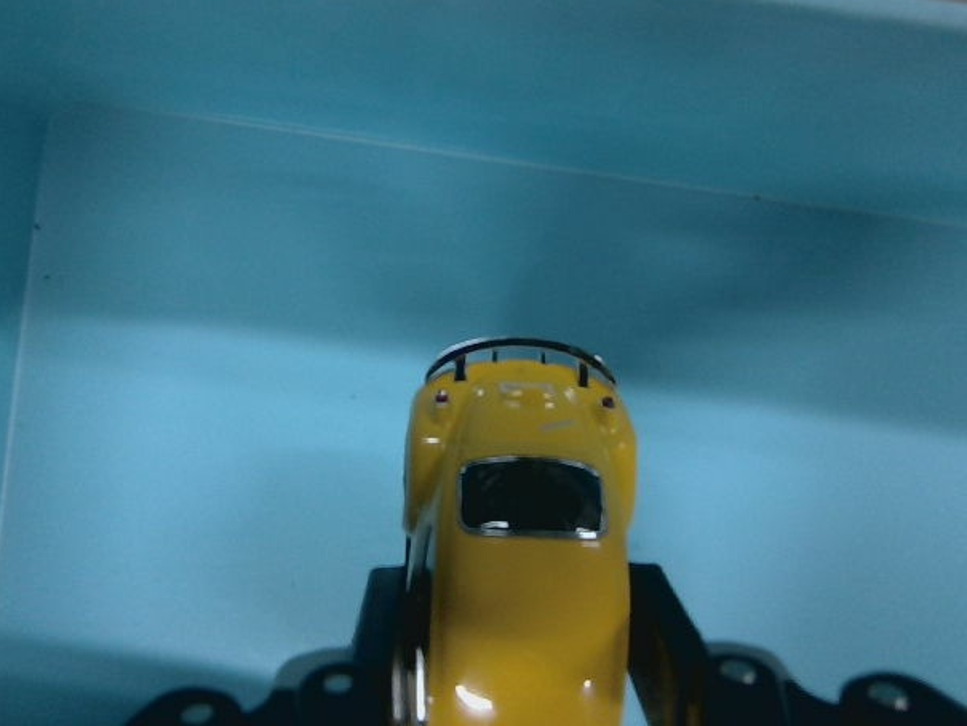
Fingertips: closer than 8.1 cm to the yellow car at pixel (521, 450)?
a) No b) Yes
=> b
